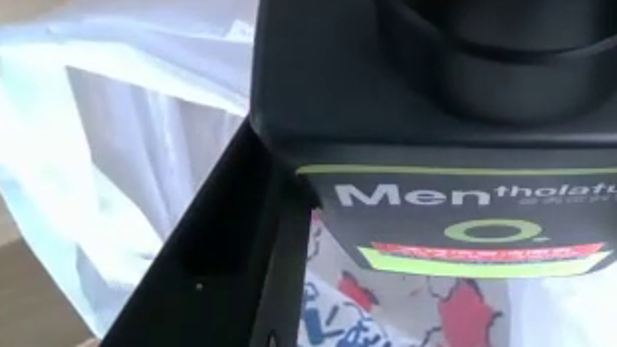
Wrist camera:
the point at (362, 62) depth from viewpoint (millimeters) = 80
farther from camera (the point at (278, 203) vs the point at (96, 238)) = point at (96, 238)
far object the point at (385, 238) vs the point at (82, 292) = point at (82, 292)
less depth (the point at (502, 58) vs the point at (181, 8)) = point at (502, 58)
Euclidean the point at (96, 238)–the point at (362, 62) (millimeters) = 301
